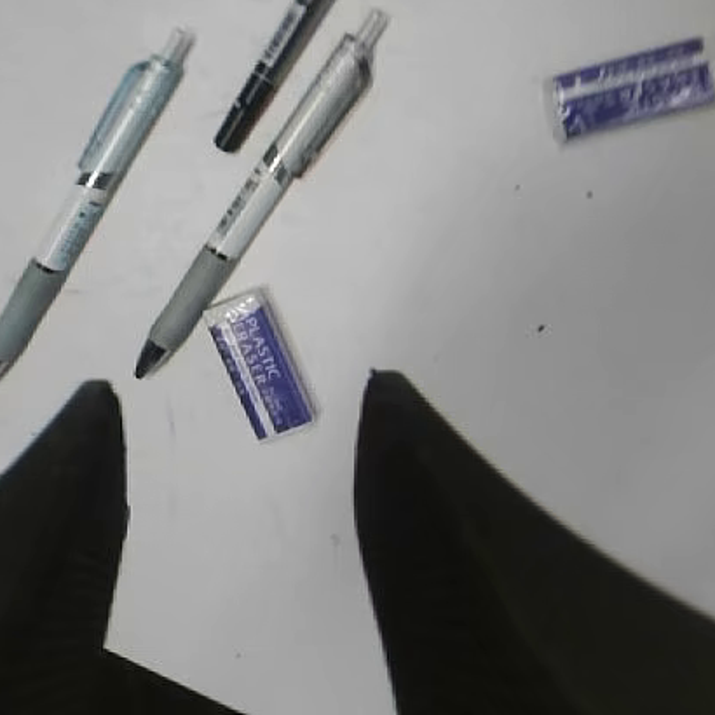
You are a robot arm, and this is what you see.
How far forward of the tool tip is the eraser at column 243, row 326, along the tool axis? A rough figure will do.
14 centimeters
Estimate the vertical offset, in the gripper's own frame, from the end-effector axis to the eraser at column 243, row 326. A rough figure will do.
6 centimeters down
